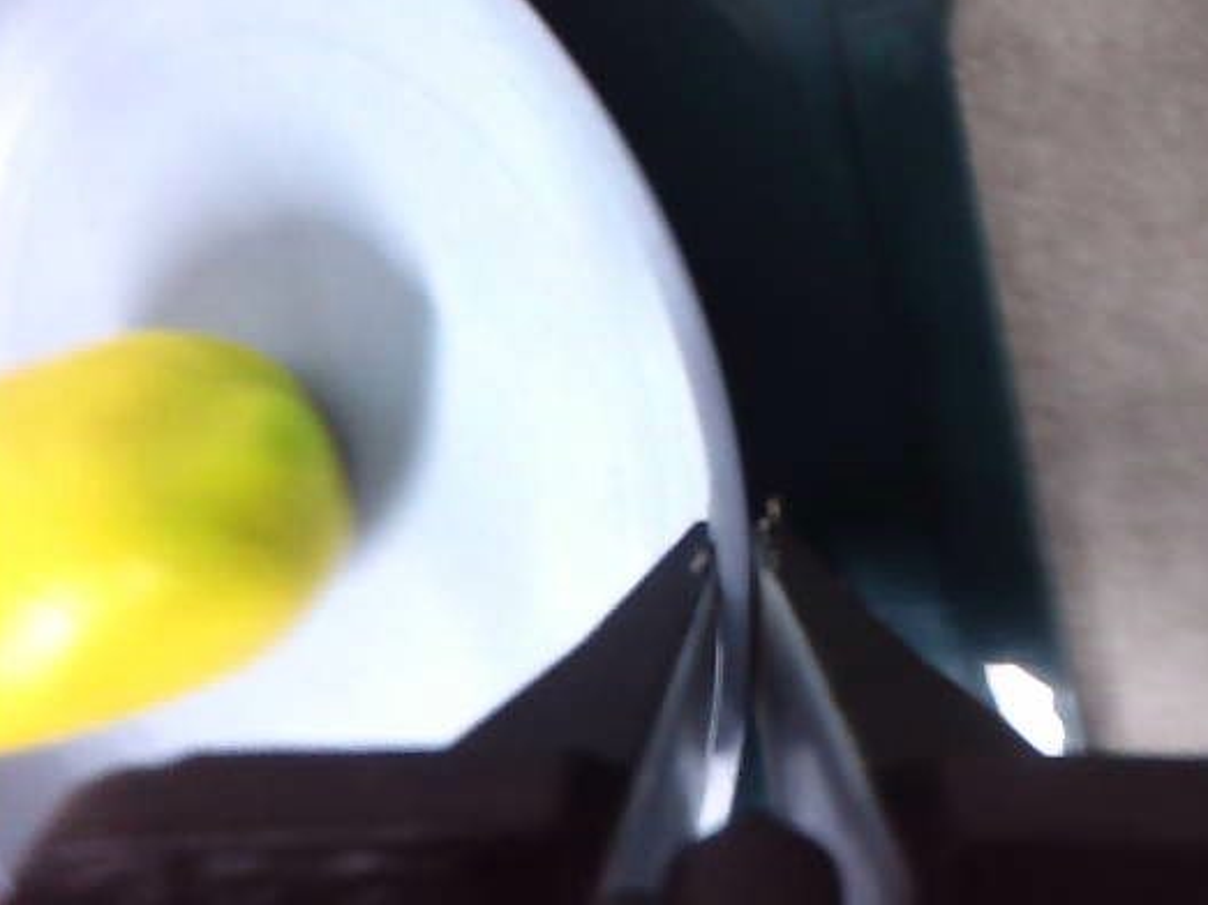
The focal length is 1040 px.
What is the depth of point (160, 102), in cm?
16.4
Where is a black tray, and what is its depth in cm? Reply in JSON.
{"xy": [834, 144], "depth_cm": 12.9}
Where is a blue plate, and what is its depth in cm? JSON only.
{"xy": [444, 144], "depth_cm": 14.6}
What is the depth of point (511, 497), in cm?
15.5
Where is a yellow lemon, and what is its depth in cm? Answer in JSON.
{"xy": [142, 515], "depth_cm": 12.6}
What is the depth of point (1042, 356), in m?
0.126
